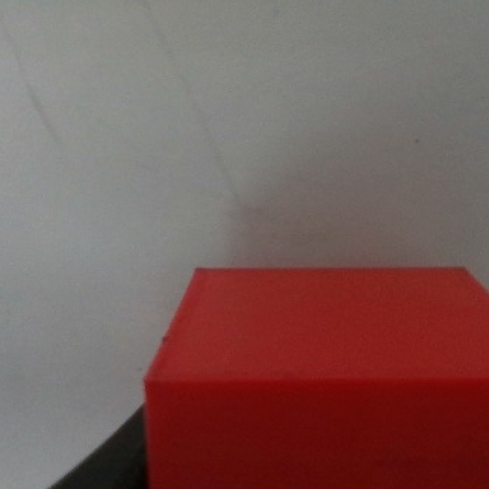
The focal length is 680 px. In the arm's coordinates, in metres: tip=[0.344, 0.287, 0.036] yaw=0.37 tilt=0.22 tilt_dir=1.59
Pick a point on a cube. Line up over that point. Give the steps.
Cube: pixel (353, 401)
Spot straight below the gripper: (318, 424)
Error right in the image: about -0.002 m
Error up in the image: about 0.023 m
Image right, in the arm's axes = (cos(yaw), sin(yaw)) = (cos(0.37), sin(0.37)) = (0.932, 0.362)
Image up, in the arm's axes = (-sin(yaw), cos(yaw)) = (-0.362, 0.932)
Move = error right * image right + error up * image up = -0.002 * (0.932, 0.362) + 0.023 * (-0.362, 0.932) = (-0.010, 0.021) m
Target = tip + move = (0.344, 0.287) + (-0.010, 0.021) = (0.334, 0.308) m
Length of the move = sqrt((-0.010)^2 + 0.021^2) = 0.023 m
Lined up already (within 0.02 m)? 0.023 >= 0.02, so no
